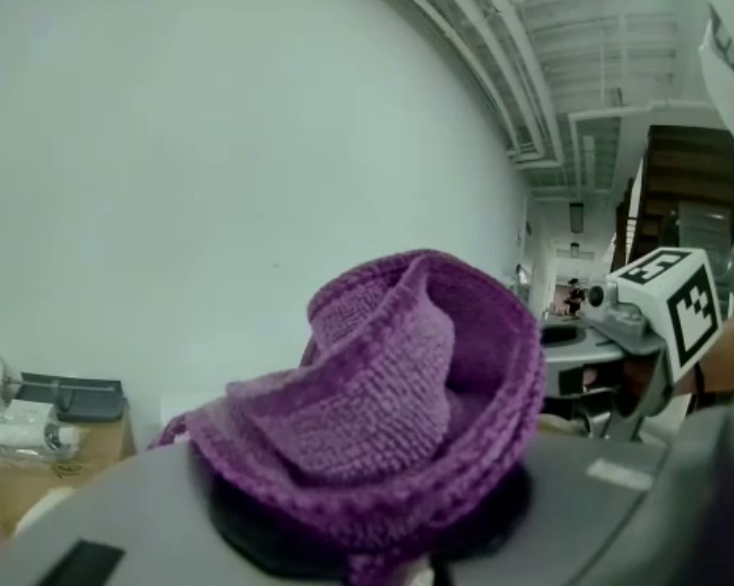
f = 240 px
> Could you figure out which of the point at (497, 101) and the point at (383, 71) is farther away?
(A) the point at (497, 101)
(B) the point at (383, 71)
(A)
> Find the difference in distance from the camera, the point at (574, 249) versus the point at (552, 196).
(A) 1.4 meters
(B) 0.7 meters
(A)
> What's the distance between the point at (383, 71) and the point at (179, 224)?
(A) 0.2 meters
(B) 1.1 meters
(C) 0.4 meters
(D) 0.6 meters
(B)
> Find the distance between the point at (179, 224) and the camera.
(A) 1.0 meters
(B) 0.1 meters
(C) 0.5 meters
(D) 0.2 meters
(C)
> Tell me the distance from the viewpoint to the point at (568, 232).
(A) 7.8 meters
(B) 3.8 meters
(B)
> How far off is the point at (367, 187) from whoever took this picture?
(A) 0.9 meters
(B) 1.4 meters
(A)
